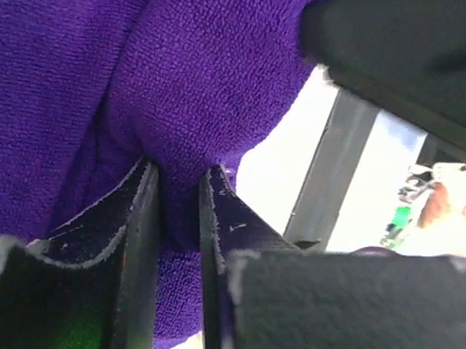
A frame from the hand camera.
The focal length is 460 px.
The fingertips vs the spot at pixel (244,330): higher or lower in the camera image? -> The fingertips are higher in the camera image.
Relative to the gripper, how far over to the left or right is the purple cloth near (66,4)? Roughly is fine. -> 3 cm left, more or less.
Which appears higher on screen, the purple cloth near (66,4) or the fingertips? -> The purple cloth near (66,4) is higher in the camera image.
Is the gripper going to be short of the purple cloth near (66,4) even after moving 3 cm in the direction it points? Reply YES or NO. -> NO
